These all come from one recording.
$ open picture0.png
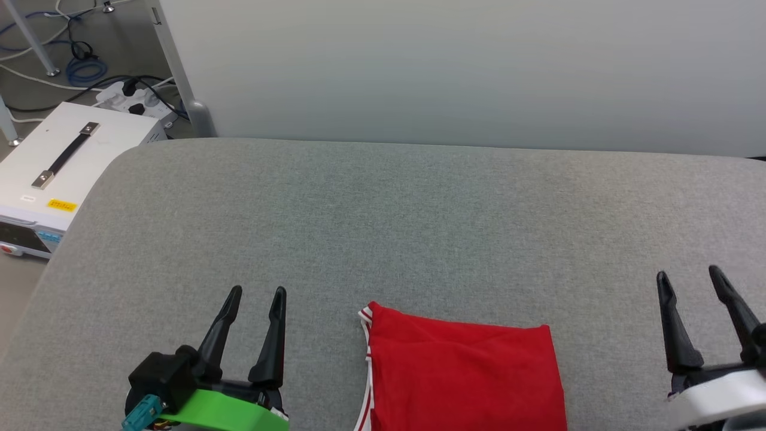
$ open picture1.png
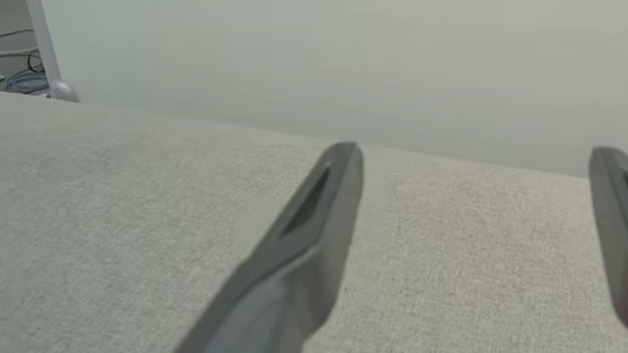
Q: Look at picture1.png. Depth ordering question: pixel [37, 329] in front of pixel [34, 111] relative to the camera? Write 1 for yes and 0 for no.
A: 1
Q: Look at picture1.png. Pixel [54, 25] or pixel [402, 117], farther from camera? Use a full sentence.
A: When pixel [54, 25] and pixel [402, 117] are compared by camera distance, the farther is pixel [54, 25].
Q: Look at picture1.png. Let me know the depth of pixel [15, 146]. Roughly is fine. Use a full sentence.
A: Pixel [15, 146] appears at a camera distance of 54 cm.
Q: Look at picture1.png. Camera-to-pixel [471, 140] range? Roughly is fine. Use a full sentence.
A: The camera sees pixel [471, 140] at a depth of 72 cm.
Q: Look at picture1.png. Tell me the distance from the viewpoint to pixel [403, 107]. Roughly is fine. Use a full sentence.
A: The depth of pixel [403, 107] is 74 cm.
